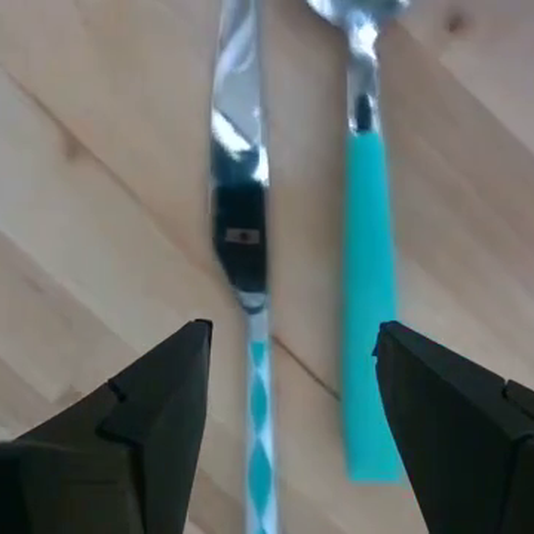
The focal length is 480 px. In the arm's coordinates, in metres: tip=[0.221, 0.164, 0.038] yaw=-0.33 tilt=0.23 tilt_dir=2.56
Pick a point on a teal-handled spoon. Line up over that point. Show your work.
Teal-handled spoon: pixel (371, 298)
Going straight down, the gripper lands at: (321, 275)
Offset right in the image ≈ 0.016 m
Offset up in the image ≈ -0.003 m
Image right, in the arm's axes = (cos(yaw), sin(yaw)) = (cos(-0.33), sin(-0.33)) = (0.946, -0.324)
Image up, in the arm's axes = (-sin(yaw), cos(yaw)) = (0.324, 0.946)
Move = offset right · image right + offset up · image up = 0.016 · (0.946, -0.324) + (-0.003) · (0.324, 0.946) = (0.014, -0.008) m
Goal = tip + move = (0.221, 0.164) + (0.014, -0.008) = (0.235, 0.156) m
Distance to move = √(0.014² + (-0.008)²) = 0.016 m
Lined up before moving (within 0.02 m)? 0.016 < 0.02, so yes
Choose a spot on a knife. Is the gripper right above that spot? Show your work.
Knife: pixel (242, 223)
Going straight down, the gripper lands at: (321, 275)
Offset right in the image ≈ -0.026 m
Offset up in the image ≈ 0.017 m
Image right, in the arm's axes = (cos(yaw), sin(yaw)) = (cos(-0.33), sin(-0.33)) = (0.946, -0.324)
Image up, in the arm's axes = (-sin(yaw), cos(yaw)) = (0.324, 0.946)
Move = offset right · image right + offset up · image up = -0.026 · (0.946, -0.324) + 0.017 · (0.324, 0.946) = (-0.019, 0.025) m
Goal = tip + move = (0.221, 0.164) + (-0.019, 0.025) = (0.202, 0.189) m
Distance to move = √((-0.019)² + 0.025²) = 0.031 m
Lined up (within 0.02 m)? 0.031 ≥ 0.02, so no
